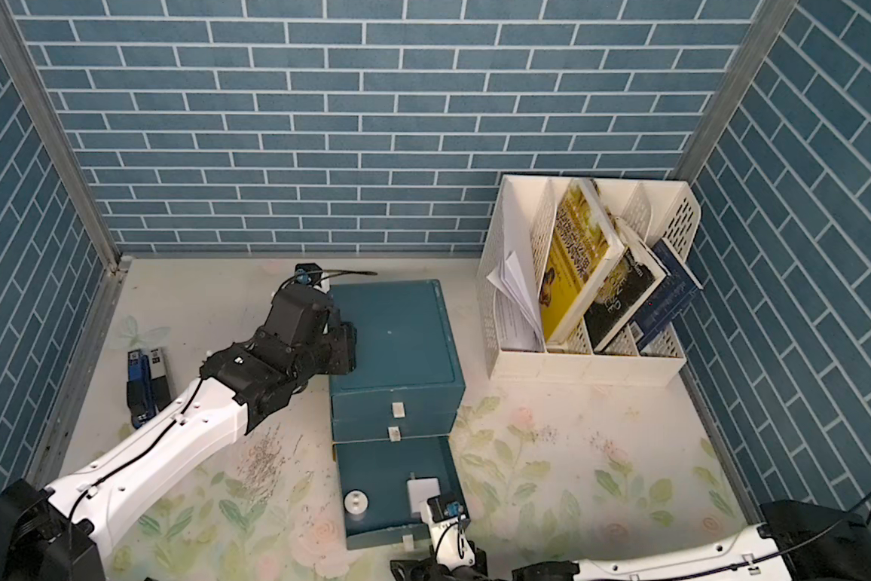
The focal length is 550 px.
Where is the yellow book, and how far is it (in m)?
(588, 243), 0.934 m
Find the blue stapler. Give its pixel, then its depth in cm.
(139, 368), 102.0 cm
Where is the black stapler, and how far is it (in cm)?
(157, 355), 102.7 cm
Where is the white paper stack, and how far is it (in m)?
(506, 274), 0.854 m
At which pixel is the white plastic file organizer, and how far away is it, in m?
(582, 279), 0.945 m
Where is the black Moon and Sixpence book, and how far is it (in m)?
(626, 288), 0.975 m
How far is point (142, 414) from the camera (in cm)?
95.9
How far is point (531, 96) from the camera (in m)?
0.98
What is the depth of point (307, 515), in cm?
87.4
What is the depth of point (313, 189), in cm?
113.5
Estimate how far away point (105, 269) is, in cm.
126.9
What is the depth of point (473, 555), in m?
0.71
